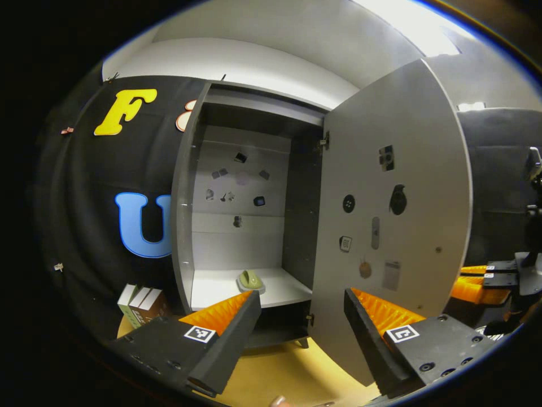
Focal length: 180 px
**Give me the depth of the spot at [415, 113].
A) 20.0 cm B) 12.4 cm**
A)

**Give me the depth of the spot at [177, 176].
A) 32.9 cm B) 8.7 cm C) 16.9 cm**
A)

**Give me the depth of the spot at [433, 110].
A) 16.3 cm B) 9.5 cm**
A)

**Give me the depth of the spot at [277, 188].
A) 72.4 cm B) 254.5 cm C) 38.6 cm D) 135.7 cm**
A)

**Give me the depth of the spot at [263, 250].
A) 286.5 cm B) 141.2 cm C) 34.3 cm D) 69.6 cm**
D)

